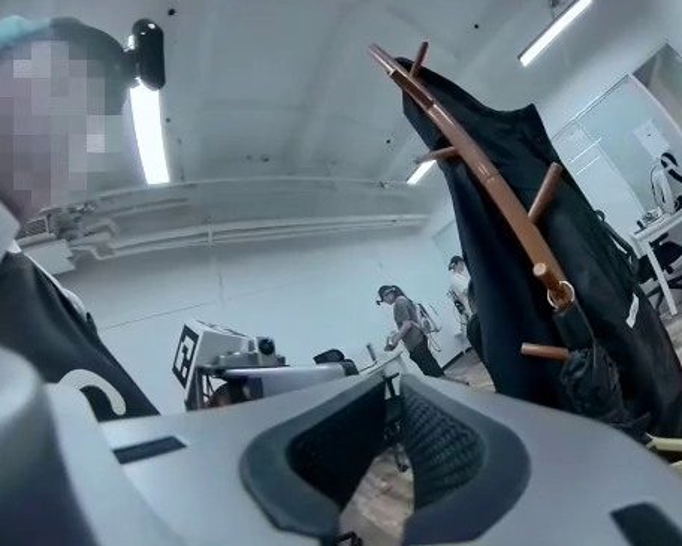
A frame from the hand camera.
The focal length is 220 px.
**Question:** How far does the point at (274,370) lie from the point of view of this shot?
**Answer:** around 16.0 centimetres

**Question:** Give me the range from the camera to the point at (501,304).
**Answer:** around 34.6 centimetres

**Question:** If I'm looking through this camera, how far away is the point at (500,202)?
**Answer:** around 27.9 centimetres

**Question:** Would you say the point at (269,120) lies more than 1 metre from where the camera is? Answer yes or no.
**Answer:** yes

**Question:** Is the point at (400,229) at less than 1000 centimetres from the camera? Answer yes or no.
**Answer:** yes

